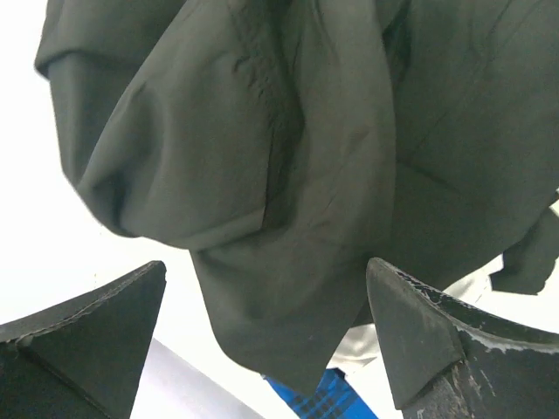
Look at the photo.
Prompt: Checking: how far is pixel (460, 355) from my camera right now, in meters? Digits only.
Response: 0.073

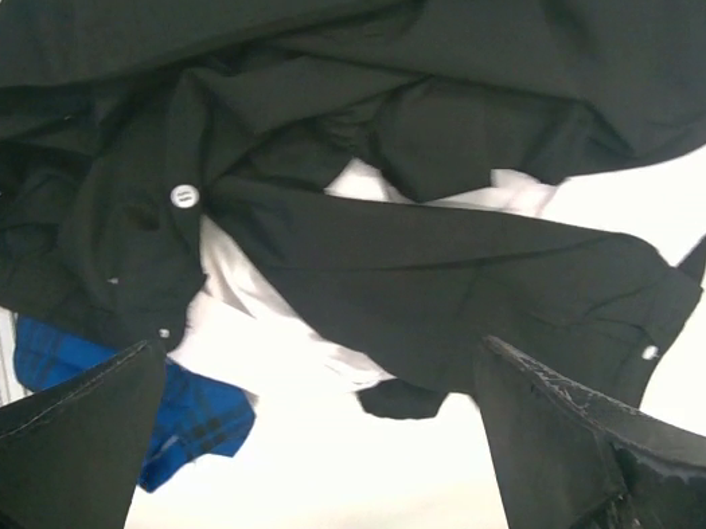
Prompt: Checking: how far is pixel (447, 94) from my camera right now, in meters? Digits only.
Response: 0.252

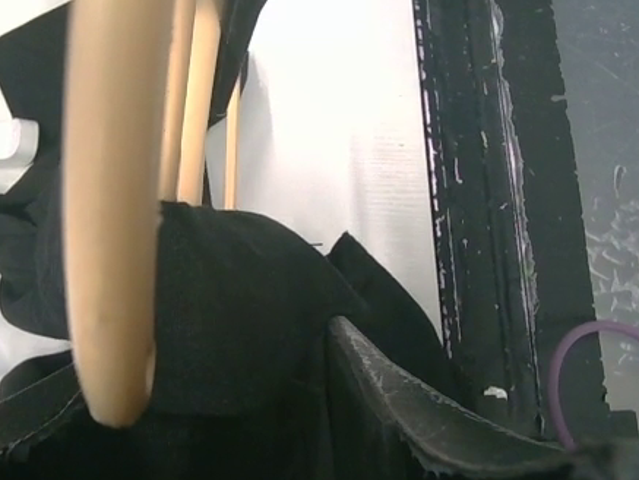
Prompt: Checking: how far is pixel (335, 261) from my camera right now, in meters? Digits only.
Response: 0.361

